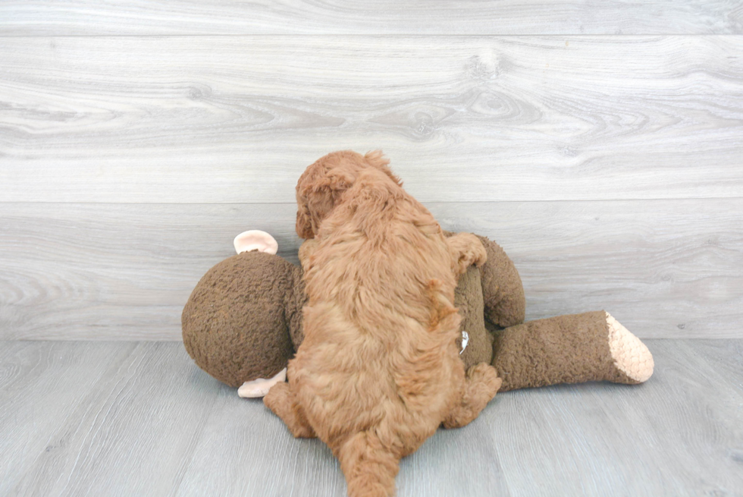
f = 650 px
**Question:** is the brown stuffed monkey toy at pixel column 484, row 299 closer than 110 centimetres to the camera
True or false?
**Answer:** true

**Question:** What is the depth value of the point at column 569, row 73, in centimetres?
**Answer:** 77.4

**Question:** how far between the point at column 572, row 222 and the brown stuffed monkey toy at pixel column 484, row 299
Measure in centimetres.
**Answer:** 16.1

**Question:** Distance, the point at column 511, row 40 to the point at column 710, row 228, in centimetres?
**Answer:** 34.6

**Question:** What distance separates the point at column 572, row 222 from the camera, in centimetres?
**Answer:** 81.4

**Question:** Estimate depth: the point at column 511, row 40. Measure in centimetres.
**Answer:** 76.5

